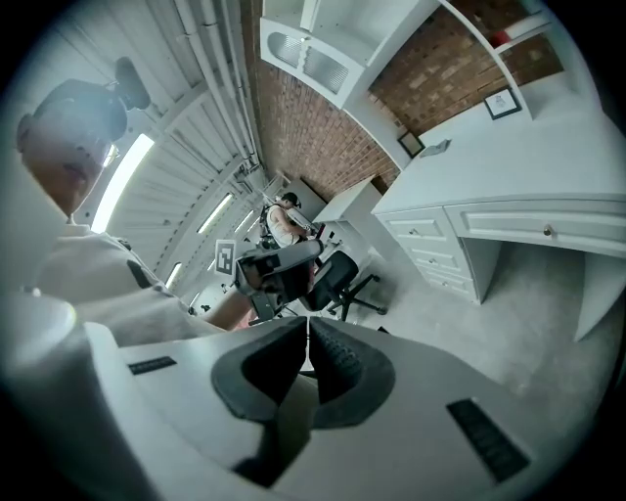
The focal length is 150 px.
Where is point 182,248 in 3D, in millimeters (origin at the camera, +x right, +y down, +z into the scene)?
(-3210, 19, 2996)

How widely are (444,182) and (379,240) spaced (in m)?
1.04

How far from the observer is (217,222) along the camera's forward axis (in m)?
3.80

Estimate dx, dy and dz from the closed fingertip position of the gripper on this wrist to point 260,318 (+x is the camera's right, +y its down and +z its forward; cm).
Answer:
(-8.1, 7.0, 12.7)

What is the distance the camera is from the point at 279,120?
1.54 metres

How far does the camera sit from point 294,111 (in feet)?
4.09

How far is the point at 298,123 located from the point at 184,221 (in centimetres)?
312.7

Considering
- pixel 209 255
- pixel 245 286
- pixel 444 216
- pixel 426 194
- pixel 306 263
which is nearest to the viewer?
pixel 245 286

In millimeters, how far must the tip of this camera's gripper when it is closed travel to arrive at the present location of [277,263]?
121

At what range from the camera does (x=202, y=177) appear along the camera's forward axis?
2.38 meters

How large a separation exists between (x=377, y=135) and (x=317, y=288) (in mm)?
1082

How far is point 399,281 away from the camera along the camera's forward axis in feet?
3.89

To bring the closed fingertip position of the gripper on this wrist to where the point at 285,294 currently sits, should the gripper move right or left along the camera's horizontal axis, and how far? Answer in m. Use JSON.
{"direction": "left", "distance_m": 0.041}

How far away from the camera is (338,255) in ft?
4.46

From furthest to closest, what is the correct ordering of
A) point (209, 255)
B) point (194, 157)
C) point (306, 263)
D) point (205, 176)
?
point (209, 255) > point (205, 176) > point (194, 157) > point (306, 263)

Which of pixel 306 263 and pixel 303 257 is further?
pixel 306 263

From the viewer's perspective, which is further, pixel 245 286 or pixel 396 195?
pixel 396 195

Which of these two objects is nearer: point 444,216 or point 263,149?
point 444,216

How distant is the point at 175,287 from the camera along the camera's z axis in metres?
3.51

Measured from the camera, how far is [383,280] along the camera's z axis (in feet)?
4.43

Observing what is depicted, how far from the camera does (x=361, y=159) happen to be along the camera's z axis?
4.318 feet

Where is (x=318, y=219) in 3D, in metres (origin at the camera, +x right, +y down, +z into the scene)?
(0.094, -0.404, 2.136)

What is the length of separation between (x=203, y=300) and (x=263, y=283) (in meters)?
4.93

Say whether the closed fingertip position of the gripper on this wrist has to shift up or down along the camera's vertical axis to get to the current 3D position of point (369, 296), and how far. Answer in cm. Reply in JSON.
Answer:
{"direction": "down", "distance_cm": 43.7}

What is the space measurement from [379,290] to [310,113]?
185.1cm

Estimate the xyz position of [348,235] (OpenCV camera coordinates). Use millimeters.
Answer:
(513, -168, 2029)

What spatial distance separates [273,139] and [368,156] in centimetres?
171.8
